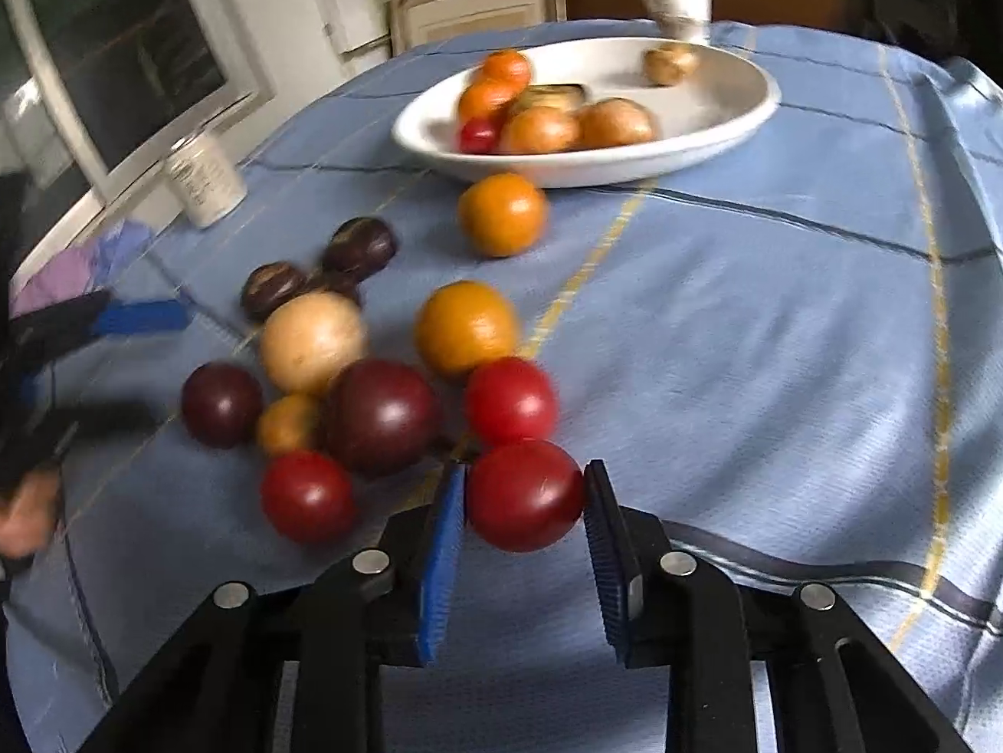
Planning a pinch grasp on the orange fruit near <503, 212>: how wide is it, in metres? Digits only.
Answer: 0.039
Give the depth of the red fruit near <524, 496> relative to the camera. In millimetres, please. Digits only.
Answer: 110
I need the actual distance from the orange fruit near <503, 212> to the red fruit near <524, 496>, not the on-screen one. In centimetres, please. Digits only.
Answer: 12.8
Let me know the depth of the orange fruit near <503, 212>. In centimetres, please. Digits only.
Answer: 19.6
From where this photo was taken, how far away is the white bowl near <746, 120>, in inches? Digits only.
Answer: 7.8
